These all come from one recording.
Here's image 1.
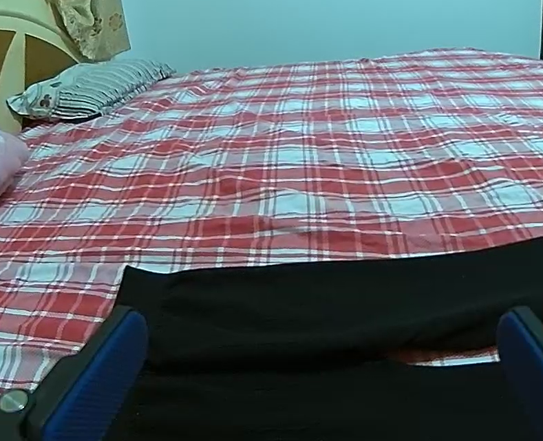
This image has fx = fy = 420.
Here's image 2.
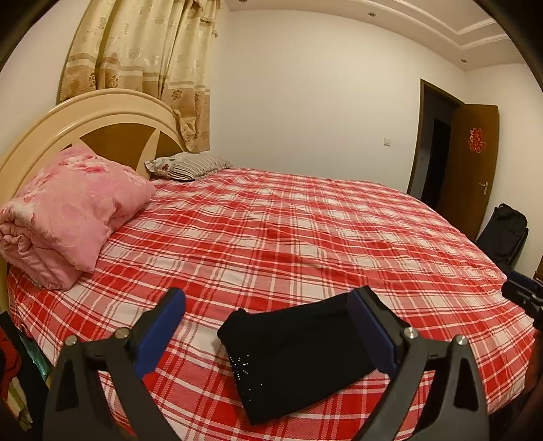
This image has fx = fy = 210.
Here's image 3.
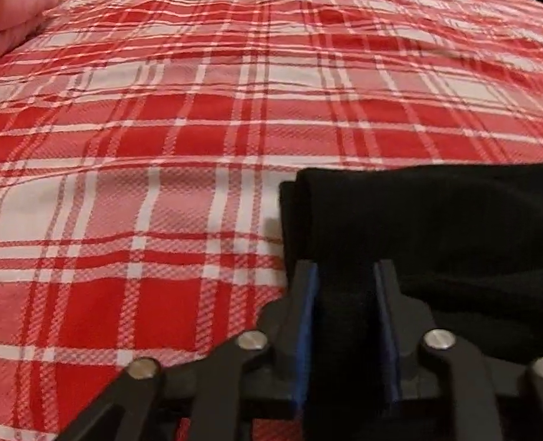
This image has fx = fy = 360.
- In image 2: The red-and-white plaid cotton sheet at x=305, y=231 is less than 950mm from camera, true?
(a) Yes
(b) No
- (a)
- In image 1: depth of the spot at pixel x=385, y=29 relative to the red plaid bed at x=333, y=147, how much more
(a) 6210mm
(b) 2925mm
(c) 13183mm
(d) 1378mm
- (d)
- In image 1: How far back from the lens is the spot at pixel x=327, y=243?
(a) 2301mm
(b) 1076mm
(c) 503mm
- (c)
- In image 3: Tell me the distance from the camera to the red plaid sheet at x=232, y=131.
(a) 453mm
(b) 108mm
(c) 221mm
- (c)
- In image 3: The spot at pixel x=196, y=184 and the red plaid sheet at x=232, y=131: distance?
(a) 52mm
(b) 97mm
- (a)
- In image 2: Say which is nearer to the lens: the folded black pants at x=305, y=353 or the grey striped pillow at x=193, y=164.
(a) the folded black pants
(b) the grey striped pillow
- (a)
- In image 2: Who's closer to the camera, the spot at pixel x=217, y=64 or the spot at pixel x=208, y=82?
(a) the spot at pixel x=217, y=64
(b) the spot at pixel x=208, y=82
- (b)
